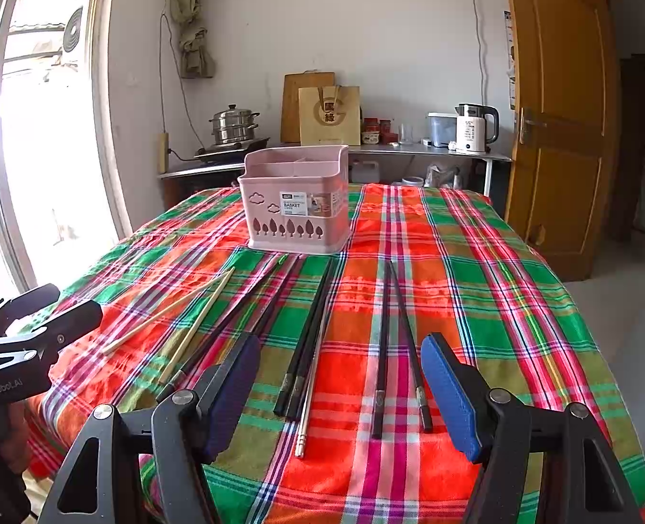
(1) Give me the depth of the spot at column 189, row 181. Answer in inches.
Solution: 62.7 in
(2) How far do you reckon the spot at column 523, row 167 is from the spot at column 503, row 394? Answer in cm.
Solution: 146.5 cm
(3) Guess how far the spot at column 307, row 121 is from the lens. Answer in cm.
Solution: 138.2 cm
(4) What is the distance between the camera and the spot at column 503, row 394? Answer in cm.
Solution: 6.7 cm
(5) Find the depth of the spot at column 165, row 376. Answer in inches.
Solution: 8.8 in
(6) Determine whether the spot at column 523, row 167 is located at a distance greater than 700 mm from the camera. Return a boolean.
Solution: true
